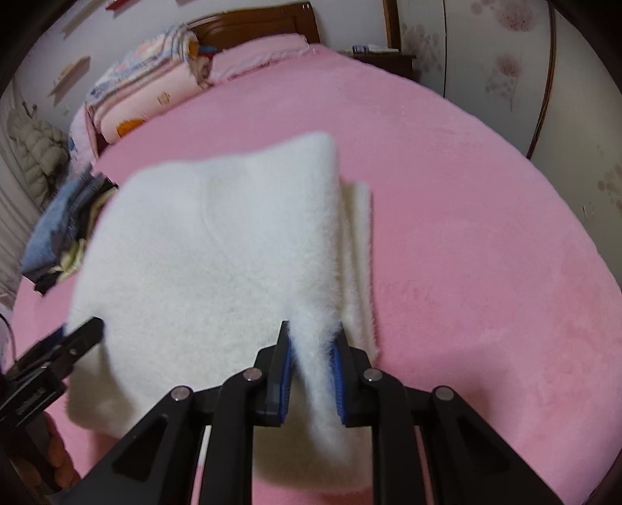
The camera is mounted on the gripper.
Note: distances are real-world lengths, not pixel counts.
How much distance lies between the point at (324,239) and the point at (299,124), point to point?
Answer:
~32.6 cm
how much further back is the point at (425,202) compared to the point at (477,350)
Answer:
~8.0 cm
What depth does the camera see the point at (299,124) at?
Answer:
~36.1 cm
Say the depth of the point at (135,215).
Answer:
~17.7 cm
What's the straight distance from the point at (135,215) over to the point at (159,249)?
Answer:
~6.7 cm
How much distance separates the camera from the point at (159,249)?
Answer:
~15.4 cm
